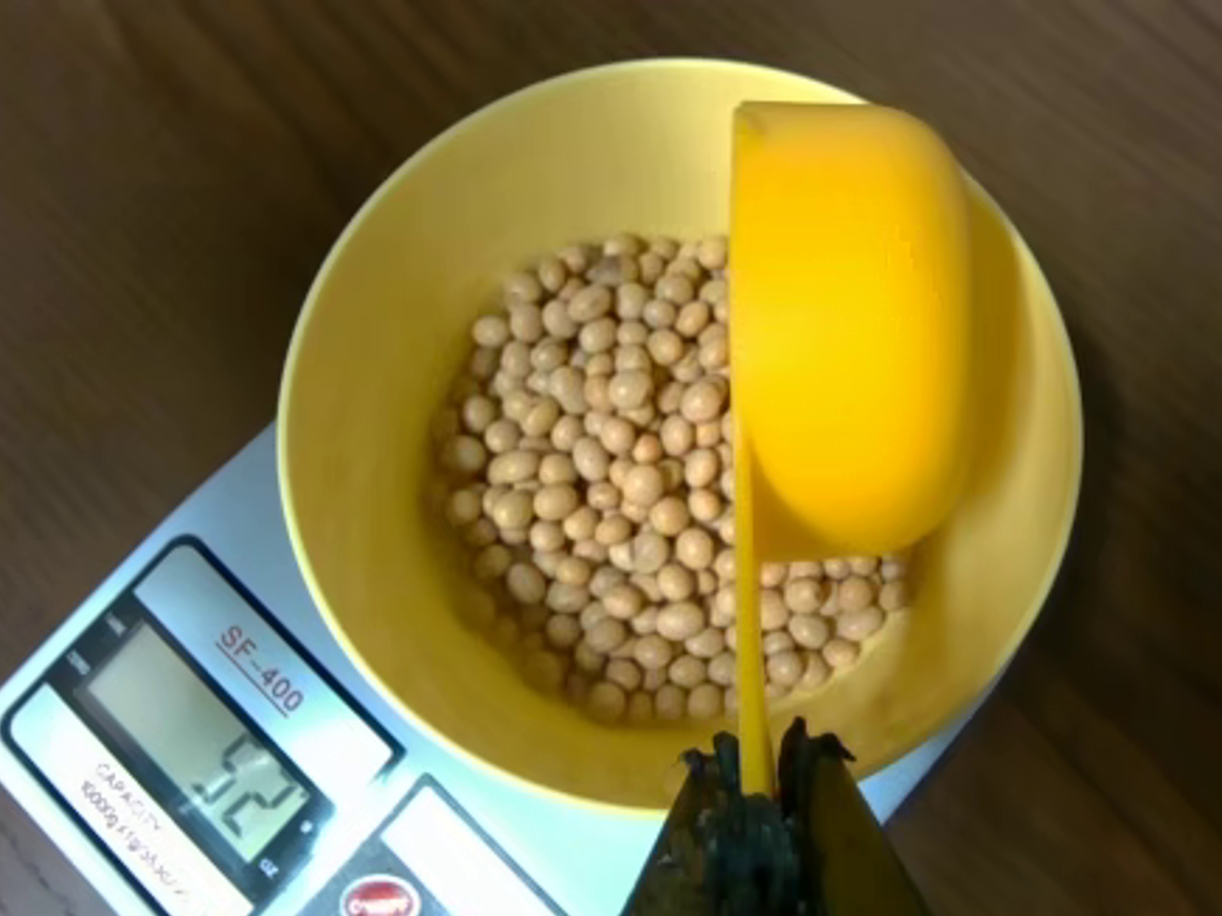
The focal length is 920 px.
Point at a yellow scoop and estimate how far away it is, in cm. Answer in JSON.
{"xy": [849, 335], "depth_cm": 10.5}
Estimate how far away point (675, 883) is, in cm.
7.2
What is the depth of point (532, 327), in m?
0.169
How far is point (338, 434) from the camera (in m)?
0.142
